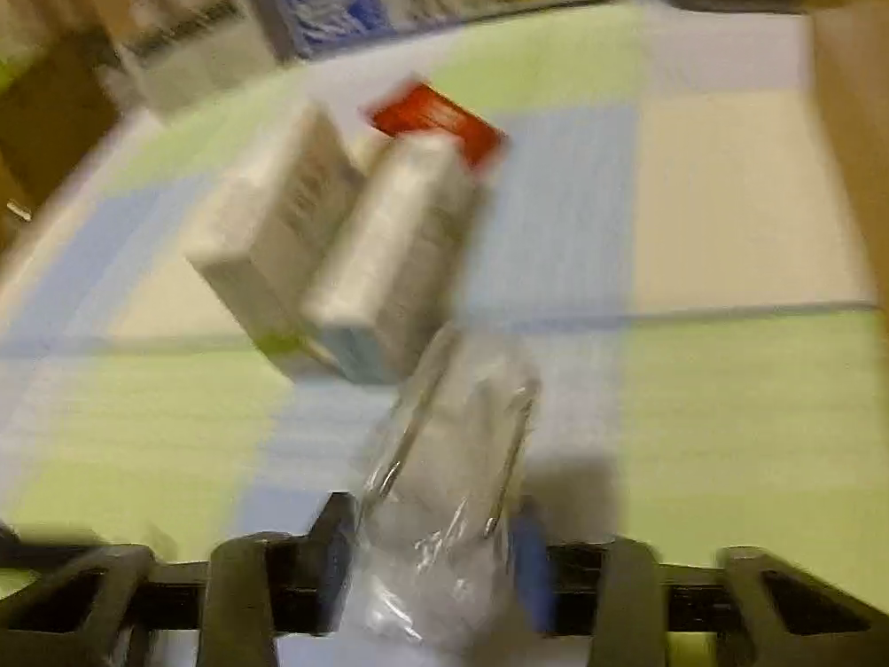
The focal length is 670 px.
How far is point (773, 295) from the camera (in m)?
0.23
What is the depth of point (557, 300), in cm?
26.5
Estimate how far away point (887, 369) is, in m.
0.19
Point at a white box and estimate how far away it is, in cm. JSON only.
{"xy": [376, 303], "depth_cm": 24.6}
